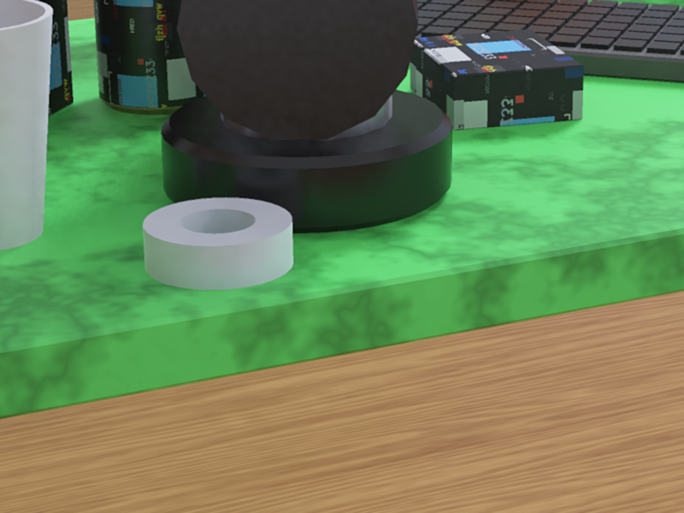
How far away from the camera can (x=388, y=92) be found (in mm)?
848

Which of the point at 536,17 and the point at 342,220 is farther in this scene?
the point at 536,17

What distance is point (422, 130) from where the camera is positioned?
2.911 feet

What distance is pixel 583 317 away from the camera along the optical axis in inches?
120.29

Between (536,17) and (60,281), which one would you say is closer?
(60,281)

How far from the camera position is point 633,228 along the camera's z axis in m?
0.862

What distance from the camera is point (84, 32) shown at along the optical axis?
48.34 inches

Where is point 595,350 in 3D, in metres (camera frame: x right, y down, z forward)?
(0.379, 0.141, 2.929)

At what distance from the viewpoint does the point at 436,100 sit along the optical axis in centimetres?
103.6

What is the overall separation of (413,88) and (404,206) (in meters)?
0.220

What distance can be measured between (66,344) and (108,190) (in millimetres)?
183

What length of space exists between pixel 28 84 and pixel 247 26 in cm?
9.6

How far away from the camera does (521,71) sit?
3.306ft

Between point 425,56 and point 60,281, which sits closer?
point 60,281

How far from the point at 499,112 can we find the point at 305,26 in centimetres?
20.0

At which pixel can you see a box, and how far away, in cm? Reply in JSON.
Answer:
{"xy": [498, 79], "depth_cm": 100.6}

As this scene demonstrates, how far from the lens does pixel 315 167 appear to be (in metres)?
0.849

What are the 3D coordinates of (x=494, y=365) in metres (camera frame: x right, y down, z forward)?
(0.225, 0.161, 2.883)
